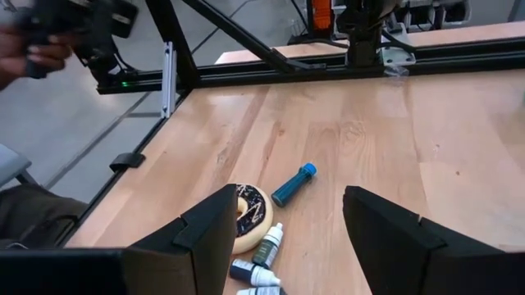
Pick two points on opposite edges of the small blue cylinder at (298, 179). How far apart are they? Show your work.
Physical span ≈ 6.5 cm
Edges: (275, 203), (313, 165)
Span in pixels = √((313 - 275)² + (203 - 165)²) = 54 px
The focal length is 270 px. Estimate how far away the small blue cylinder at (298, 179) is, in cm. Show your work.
Depth = focal length · physical span / span in pixels = 270 · 6.5 / 54 = 32.5 cm
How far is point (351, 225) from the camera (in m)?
0.10
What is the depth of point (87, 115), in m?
2.52
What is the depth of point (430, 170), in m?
0.30
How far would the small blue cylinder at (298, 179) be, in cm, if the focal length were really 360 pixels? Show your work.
Depth = focal length · physical span / span in pixels = 360 · 6.5 / 54 = 43.3 cm
